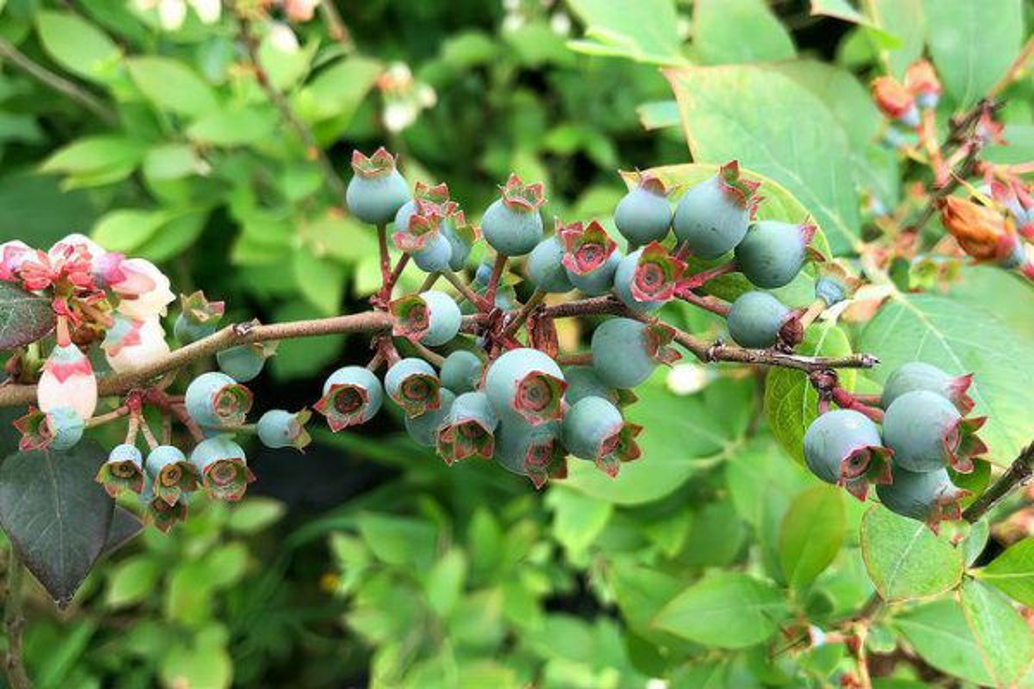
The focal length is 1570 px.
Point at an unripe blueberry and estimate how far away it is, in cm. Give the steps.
Pixel: (931, 433)
Edge pixels: (884, 415), (983, 452)
Size in the image = sqrt((983 - 884)^2 + (452 - 415)^2) = 106 px
True size: about 1.2 cm
Distance = focal length * true size / size in the image = 1570 * 1.2 / 106 = 17.8 cm
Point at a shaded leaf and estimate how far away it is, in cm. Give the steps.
Pixel: (907, 557)
Edge pixels: (862, 526), (952, 588)
Size in the image = sqrt((952 - 862)^2 + (588 - 526)^2) = 109 px
True size: about 1.5 cm
Distance = focal length * true size / size in the image = 1570 * 1.5 / 109 = 21.6 cm
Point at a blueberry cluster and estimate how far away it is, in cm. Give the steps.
Pixel: (573, 257)
Edge pixels: (330, 376), (810, 247)
Size in the image = sqrt((810 - 330)^2 + (376 - 247)^2) = 497 px
True size: about 6.1 cm
Distance = focal length * true size / size in the image = 1570 * 6.1 / 497 = 19.3 cm
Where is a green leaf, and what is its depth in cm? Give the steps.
Pixel: (772, 138)
Edge pixels: (669, 69), (857, 207)
Size in the image = sqrt((857 - 669)^2 + (207 - 69)^2) = 233 px
True size: about 3.7 cm
Distance = focal length * true size / size in the image = 1570 * 3.7 / 233 = 24.9 cm
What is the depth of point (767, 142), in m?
0.249
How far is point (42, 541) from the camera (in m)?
0.212
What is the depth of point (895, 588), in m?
0.213
